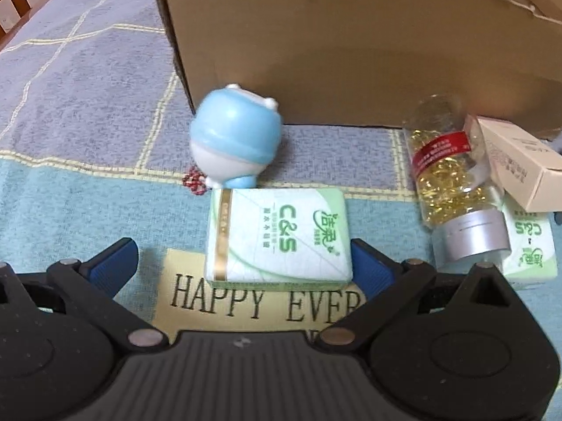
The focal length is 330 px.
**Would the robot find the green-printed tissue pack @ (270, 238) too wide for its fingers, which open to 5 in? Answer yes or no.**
no

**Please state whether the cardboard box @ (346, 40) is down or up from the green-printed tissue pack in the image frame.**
up

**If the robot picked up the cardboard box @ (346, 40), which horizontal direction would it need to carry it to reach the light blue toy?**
left

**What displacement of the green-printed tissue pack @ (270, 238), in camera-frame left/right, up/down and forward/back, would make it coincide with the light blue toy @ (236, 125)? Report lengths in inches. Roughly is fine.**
left by 1; up by 2; forward by 1

